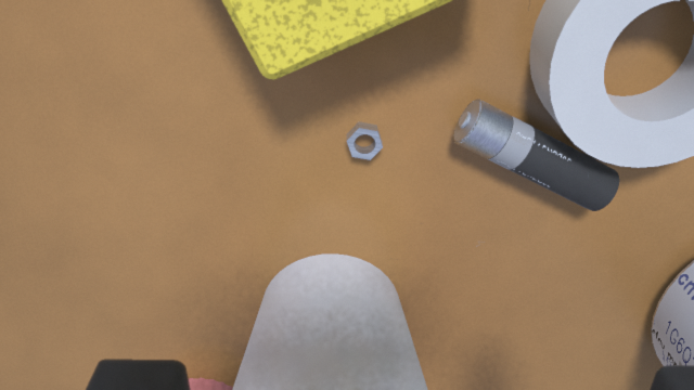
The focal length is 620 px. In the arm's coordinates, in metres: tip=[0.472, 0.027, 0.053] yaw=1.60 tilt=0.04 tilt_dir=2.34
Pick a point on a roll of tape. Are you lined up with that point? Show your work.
Roll of tape: pixel (582, 98)
Spot straight below the gripper: (379, 129)
Gap right in the picture ≈ 0.053 m
Gap up in the picture ≈ 0.017 m
Picture right, in the arm's axes = (cos(yaw), sin(yaw)) = (cos(1.60), sin(1.60)) = (-0.029, 1.000)
Picture up, in the arm's axes = (-sin(yaw), cos(yaw)) = (-1.000, -0.029)
Move = gap right * picture right + gap up * picture up = 0.053 * (-0.029, 1.000) + 0.017 * (-1.000, -0.029) = (-0.019, 0.053) m
Target = tip + move = (0.472, 0.027) + (-0.019, 0.053) = (0.453, 0.080) m
Length of the move = sqrt((-0.019)^2 + 0.053^2) = 0.056 m
Lined up (within 0.02 m)? 0.056 >= 0.02, so no
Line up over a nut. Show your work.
Nut: pixel (364, 150)
Spot straight below the gripper: (379, 129)
Gap right in the picture ≈ -0.004 m
Gap up in the picture ≈ -0.005 m
Picture right, in the arm's axes = (cos(yaw), sin(yaw)) = (cos(1.60), sin(1.60)) = (-0.029, 1.000)
Picture up, in the arm's axes = (-sin(yaw), cos(yaw)) = (-1.000, -0.029)
Move = gap right * picture right + gap up * picture up = -0.004 * (-0.029, 1.000) + (-0.005) * (-1.000, -0.029) = (0.005, -0.004) m
Target = tip + move = (0.472, 0.027) + (0.005, -0.004) = (0.477, 0.023) m
Length of the move = sqrt(0.005^2 + (-0.004)^2) = 0.006 m
Lined up already (within 0.02 m)? 0.006 < 0.02, so yes
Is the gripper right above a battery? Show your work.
Battery: pixel (536, 155)
Spot straight below the gripper: (379, 129)
Gap right in the picture ≈ 0.044 m
Gap up in the picture ≈ -0.001 m
Picture right, in the arm's axes = (cos(yaw), sin(yaw)) = (cos(1.60), sin(1.60)) = (-0.029, 1.000)
Picture up, in the arm's axes = (-sin(yaw), cos(yaw)) = (-1.000, -0.029)
Move = gap right * picture right + gap up * picture up = 0.044 * (-0.029, 1.000) + (-0.001) * (-1.000, -0.029) = (0.000, 0.044) m
Target = tip + move = (0.472, 0.027) + (0.000, 0.044) = (0.472, 0.071) m
Length of the move = sqrt(0.000^2 + 0.044^2) = 0.044 m
Lined up (within 0.02 m)? 0.044 >= 0.02, so no
